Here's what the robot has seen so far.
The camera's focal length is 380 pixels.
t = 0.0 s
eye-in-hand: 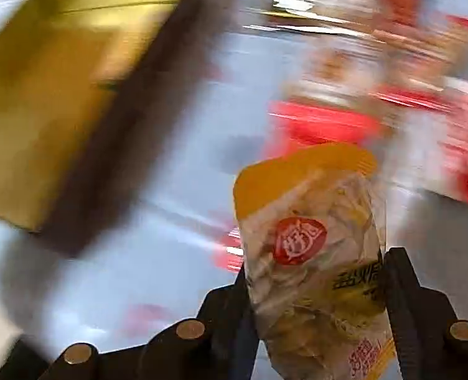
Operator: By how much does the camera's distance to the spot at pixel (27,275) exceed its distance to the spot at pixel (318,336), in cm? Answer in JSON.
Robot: {"estimate_cm": 17.0}
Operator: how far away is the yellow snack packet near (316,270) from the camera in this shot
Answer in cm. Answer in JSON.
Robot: {"estimate_cm": 9.8}
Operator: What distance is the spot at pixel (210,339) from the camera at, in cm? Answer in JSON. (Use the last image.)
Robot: {"estimate_cm": 8.2}
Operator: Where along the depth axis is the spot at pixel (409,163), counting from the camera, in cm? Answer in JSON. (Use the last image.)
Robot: {"estimate_cm": 19.6}
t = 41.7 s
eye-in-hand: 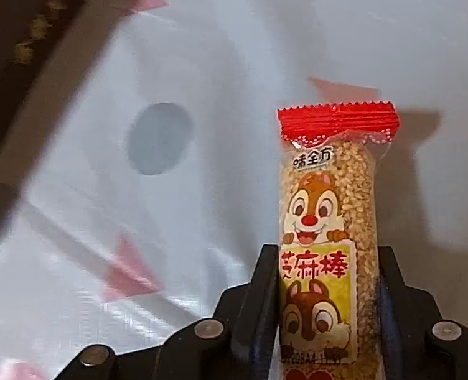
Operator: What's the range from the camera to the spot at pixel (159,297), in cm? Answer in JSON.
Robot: {"estimate_cm": 14.1}
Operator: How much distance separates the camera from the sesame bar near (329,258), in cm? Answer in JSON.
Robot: {"estimate_cm": 10.0}
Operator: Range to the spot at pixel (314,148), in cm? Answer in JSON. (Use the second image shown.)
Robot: {"estimate_cm": 11.5}
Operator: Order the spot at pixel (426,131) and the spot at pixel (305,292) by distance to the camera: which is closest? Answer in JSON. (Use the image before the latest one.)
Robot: {"estimate": "spot at pixel (305,292)"}
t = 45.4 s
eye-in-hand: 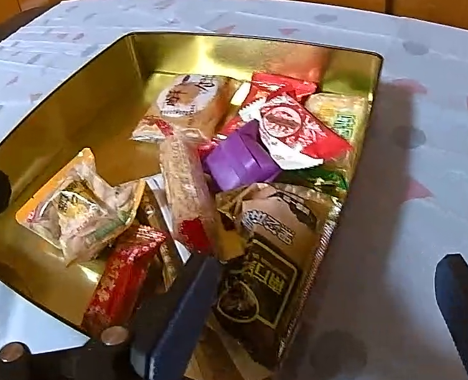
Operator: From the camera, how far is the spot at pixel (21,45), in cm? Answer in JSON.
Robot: {"estimate_cm": 65.6}
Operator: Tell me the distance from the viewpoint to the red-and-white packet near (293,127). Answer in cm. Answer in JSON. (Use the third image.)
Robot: {"estimate_cm": 26.1}
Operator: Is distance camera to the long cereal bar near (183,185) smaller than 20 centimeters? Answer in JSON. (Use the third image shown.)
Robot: {"estimate": false}
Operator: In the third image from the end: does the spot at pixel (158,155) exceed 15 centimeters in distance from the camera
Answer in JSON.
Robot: {"estimate": true}
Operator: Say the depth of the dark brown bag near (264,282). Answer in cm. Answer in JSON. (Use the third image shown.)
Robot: {"estimate_cm": 19.1}
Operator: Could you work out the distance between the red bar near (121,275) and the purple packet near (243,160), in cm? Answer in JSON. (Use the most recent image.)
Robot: {"estimate_cm": 10.8}
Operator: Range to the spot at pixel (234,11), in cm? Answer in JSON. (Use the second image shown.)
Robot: {"estimate_cm": 17.4}
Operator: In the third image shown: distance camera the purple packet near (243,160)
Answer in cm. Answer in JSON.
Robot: {"estimate_cm": 25.5}
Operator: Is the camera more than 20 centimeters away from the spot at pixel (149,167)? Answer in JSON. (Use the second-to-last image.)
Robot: {"estimate": false}
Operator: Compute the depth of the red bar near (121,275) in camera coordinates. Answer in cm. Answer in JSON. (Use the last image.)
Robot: {"estimate_cm": 21.8}
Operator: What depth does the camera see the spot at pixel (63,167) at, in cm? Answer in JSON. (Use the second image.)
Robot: {"estimate_cm": 16.8}
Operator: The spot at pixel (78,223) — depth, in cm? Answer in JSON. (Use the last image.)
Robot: {"estimate_cm": 24.4}
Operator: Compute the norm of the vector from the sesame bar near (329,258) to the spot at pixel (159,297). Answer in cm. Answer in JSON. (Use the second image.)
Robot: {"estimate_cm": 7.2}
